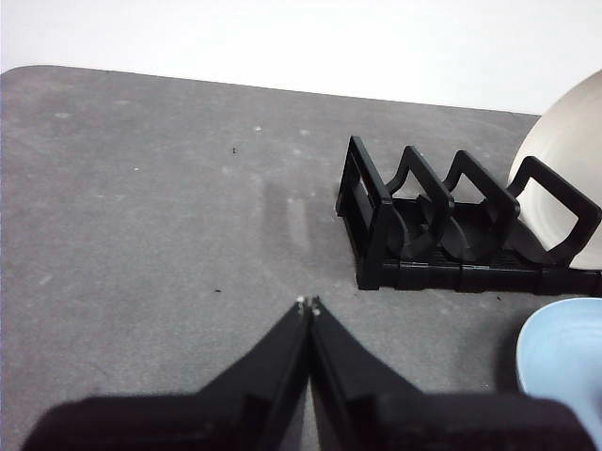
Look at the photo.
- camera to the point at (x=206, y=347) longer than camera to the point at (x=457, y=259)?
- No.
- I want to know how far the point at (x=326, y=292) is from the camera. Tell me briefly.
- 31.2 centimetres or so.
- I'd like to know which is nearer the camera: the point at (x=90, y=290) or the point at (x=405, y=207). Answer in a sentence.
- The point at (x=90, y=290) is closest.
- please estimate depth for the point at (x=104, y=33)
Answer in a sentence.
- It's 66.1 centimetres away.
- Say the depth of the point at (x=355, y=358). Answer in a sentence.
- That's 9.1 centimetres.
